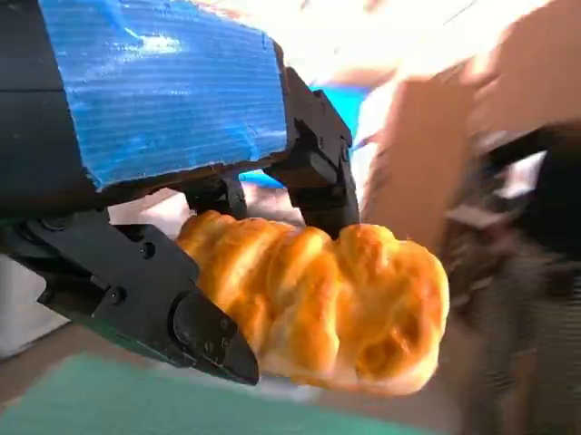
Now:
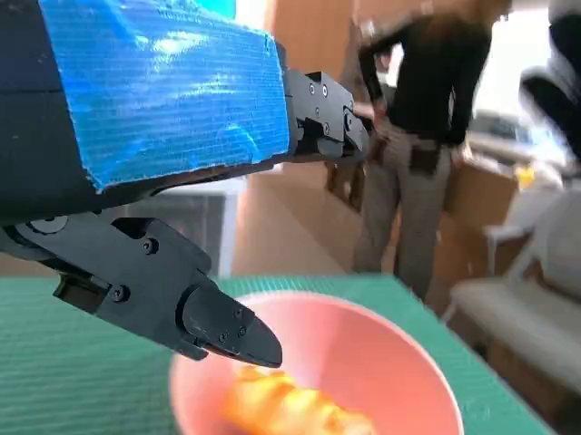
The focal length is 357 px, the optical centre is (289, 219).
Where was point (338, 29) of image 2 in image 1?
[459, 137]
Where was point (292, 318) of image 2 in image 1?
out of view
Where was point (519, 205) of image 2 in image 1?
out of view
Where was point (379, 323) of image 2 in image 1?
out of view
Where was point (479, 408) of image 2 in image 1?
out of view
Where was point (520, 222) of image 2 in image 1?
out of view
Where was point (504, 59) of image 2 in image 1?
out of view
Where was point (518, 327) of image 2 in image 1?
out of view
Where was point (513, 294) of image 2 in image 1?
out of view
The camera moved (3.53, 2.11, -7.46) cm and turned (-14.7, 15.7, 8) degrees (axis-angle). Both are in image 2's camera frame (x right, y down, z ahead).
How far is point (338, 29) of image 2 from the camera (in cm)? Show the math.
In image 1: (459, 137)
Lens distortion: small
Corrected for the turn = (459, 137) rotated by (14.7, -15.7, -8) degrees = (342, 27)
Parallax in x = 342 - 338 = 4 px, too small to triangulate
Depth by eye ≈ 339.9 cm
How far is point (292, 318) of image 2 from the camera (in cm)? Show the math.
In image 1: out of view, so can't triangulate
Depth by eye ≈ 33.2 cm
